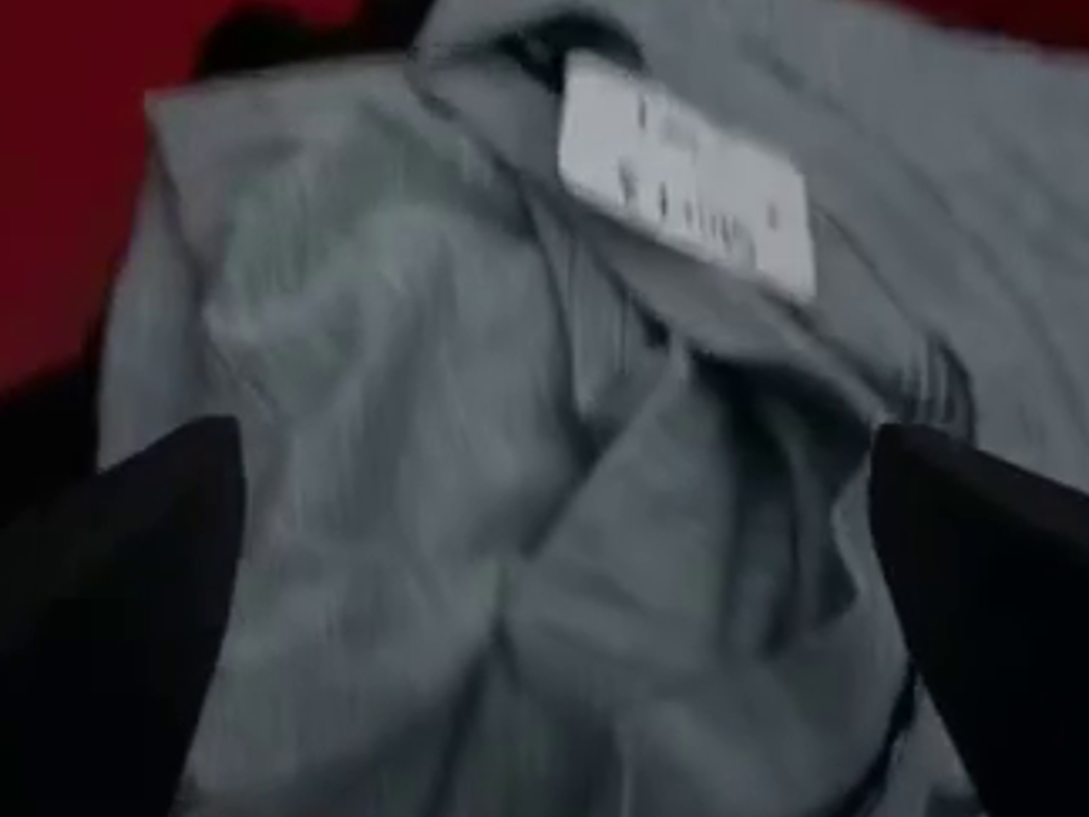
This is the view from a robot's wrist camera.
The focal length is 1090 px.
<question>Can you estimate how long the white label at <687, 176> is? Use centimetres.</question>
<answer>4.9 cm</answer>
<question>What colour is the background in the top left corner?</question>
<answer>The background there is mostly deep red, with some black areas.</answer>
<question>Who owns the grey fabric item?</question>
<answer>Can't tell from the photo.</answer>
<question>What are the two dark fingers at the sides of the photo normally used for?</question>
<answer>Gripping and picking things up.</answer>
